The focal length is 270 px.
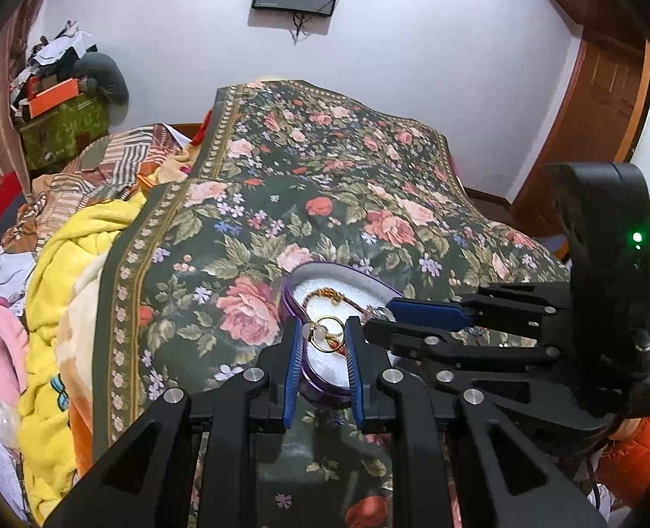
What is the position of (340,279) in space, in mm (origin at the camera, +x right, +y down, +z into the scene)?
(11, 12, 199)

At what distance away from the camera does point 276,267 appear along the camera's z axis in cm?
22.1

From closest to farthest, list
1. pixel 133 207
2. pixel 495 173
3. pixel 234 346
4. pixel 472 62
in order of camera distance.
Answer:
pixel 234 346 → pixel 133 207 → pixel 472 62 → pixel 495 173

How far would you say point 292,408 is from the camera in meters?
0.073

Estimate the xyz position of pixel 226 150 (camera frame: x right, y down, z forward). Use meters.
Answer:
(-0.181, -0.208, 0.431)

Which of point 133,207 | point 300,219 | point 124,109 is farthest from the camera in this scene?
point 124,109

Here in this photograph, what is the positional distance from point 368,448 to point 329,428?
0.029 metres

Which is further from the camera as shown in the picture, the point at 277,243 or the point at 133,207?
the point at 133,207

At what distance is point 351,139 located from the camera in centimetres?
58.3

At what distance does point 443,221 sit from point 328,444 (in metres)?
0.291

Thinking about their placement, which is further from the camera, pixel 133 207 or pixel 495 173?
pixel 495 173

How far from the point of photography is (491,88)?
47.23 inches

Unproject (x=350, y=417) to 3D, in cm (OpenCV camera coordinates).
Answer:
(1.6, 9.7, 14.7)

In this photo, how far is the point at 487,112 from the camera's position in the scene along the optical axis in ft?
4.378

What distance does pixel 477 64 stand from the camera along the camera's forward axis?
1.082 m

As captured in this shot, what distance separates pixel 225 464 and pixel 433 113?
177.0 cm

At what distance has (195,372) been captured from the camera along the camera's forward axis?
0.142 m

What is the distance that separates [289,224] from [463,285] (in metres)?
0.191

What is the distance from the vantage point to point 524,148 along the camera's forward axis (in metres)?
1.547

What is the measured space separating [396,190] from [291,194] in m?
0.144

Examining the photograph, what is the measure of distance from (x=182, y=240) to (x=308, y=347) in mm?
143

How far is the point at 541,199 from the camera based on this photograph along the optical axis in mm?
1502
